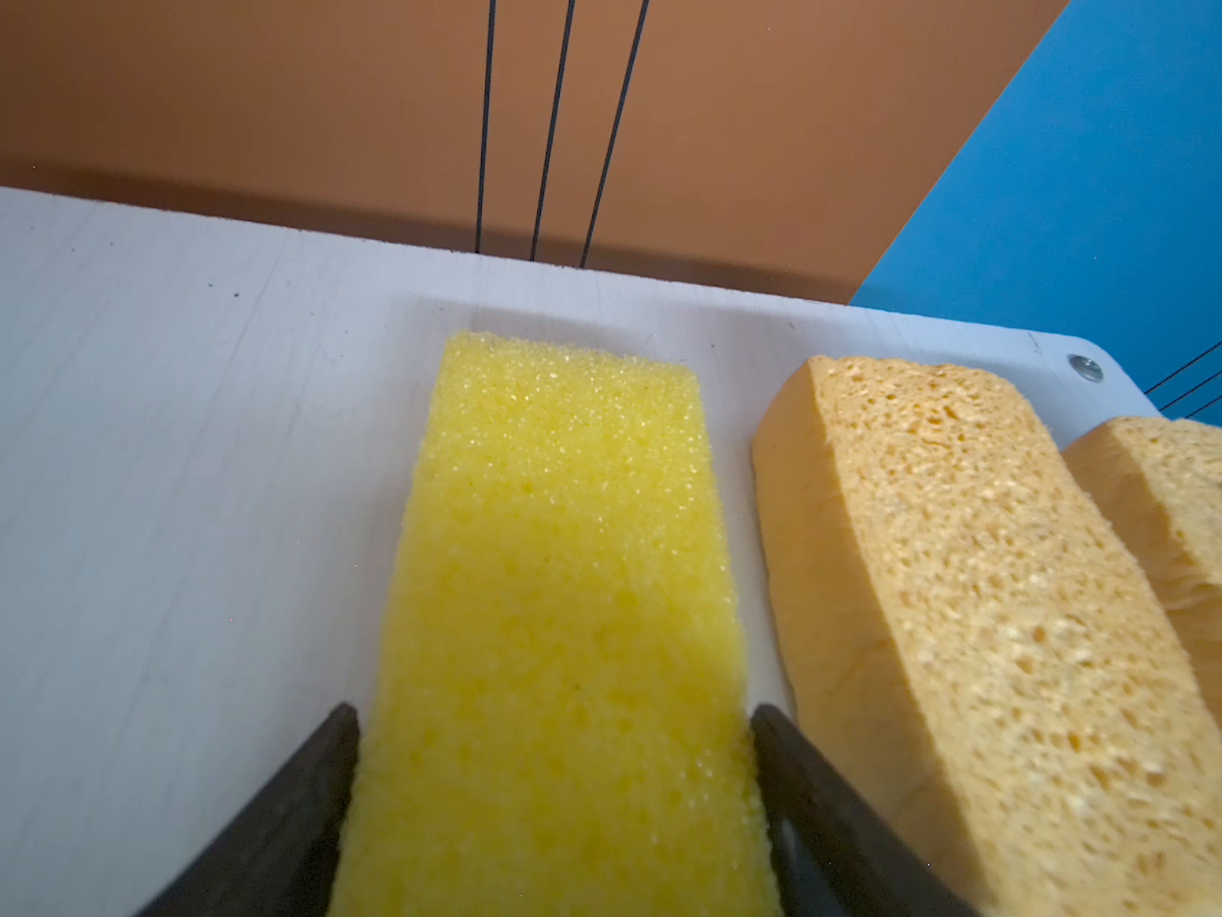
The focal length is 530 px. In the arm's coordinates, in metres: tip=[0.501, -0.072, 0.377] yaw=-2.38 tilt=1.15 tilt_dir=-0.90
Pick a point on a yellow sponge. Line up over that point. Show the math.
Yellow sponge: pixel (556, 584)
Spot straight below the gripper: (551, 741)
Offset right in the picture ≈ -0.001 m
Offset up in the picture ≈ 0.022 m
Picture right, in the arm's axes = (cos(yaw), sin(yaw)) = (cos(-2.38), sin(-2.38)) = (-0.724, -0.690)
Picture up, in the arm's axes = (-sin(yaw), cos(yaw)) = (0.690, -0.724)
Move = offset right * picture right + offset up * picture up = -0.001 * (-0.724, -0.690) + 0.022 * (0.690, -0.724) = (0.016, -0.015) m
New position = tip + move = (0.501, -0.072) + (0.016, -0.015) = (0.517, -0.087) m
Length of the move = sqrt(0.016^2 + (-0.015)^2) = 0.022 m
Already lined up (within 0.02 m)? 0.022 >= 0.02, so no
